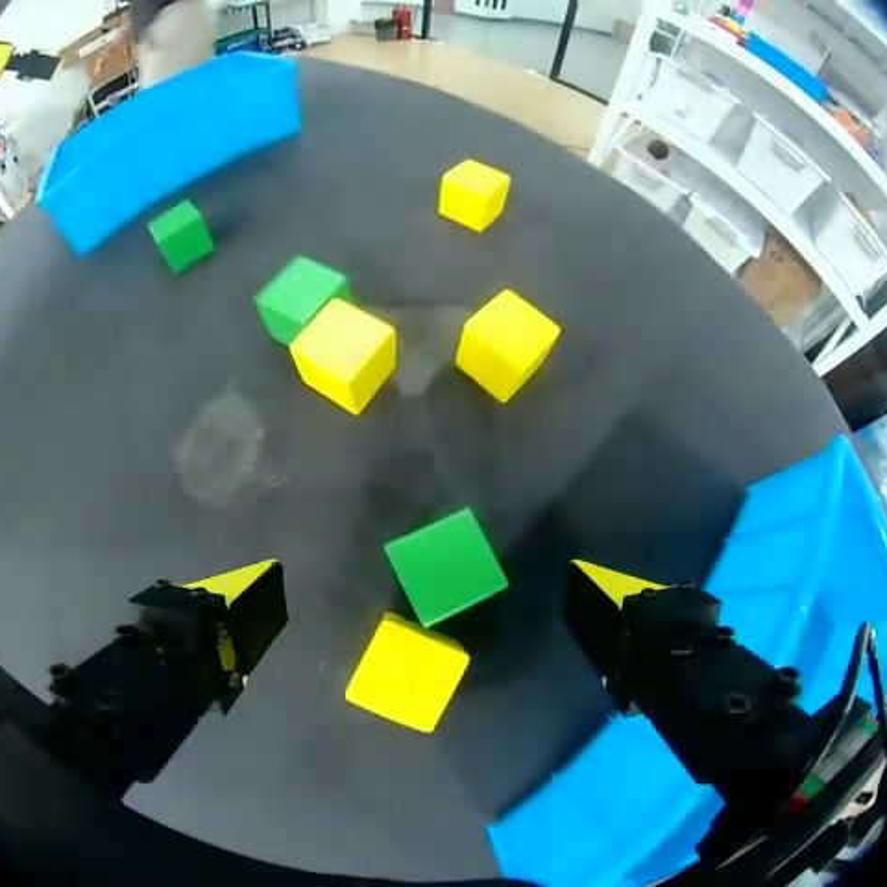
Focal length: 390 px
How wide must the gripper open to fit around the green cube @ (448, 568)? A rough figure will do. 3 cm
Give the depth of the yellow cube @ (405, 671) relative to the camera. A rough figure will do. 10 cm
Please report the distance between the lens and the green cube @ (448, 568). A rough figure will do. 11 cm
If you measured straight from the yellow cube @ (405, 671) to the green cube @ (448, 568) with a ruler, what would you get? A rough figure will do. 3 cm
